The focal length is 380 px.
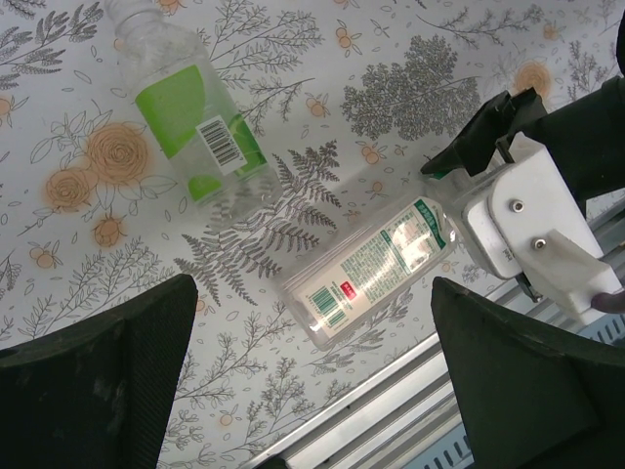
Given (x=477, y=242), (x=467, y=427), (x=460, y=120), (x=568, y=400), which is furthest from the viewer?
(x=460, y=120)

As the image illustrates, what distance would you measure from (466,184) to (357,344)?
0.532 ft

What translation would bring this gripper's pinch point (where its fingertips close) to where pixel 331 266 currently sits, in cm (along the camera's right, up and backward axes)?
(1.4, -0.2, -10.2)

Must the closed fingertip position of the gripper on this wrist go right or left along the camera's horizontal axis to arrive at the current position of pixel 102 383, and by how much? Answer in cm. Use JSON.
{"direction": "left", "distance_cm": 4.8}

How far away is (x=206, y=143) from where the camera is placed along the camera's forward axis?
0.762 ft

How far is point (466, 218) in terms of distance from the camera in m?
0.171

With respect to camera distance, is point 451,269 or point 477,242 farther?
point 451,269

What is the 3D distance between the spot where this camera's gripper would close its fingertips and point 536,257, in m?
0.097

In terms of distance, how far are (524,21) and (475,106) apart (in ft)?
0.320

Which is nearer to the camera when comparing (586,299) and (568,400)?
(568,400)

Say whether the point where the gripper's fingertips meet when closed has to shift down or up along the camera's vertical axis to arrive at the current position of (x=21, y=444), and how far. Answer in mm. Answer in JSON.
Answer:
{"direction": "down", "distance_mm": 18}

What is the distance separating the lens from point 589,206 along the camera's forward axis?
0.378 m

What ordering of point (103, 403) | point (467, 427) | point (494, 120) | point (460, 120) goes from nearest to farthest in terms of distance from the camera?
1. point (103, 403)
2. point (467, 427)
3. point (494, 120)
4. point (460, 120)

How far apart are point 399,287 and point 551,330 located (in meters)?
0.177

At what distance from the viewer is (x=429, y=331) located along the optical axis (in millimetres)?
339

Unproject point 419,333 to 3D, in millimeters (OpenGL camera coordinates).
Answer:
(98, -87, -337)

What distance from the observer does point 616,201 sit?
386 mm

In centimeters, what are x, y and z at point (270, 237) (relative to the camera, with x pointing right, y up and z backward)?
(-3.0, -0.2, -30.2)

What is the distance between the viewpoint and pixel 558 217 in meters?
0.163

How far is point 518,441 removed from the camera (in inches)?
3.26

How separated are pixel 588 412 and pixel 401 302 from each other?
0.901 ft

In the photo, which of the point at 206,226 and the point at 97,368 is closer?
the point at 97,368

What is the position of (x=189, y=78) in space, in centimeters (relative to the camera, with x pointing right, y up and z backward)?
(-7.1, 9.4, -22.9)

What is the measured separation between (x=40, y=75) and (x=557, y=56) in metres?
0.437

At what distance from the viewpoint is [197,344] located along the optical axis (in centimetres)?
29.2

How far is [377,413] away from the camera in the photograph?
13.04 inches

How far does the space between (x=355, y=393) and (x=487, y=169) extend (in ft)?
0.696
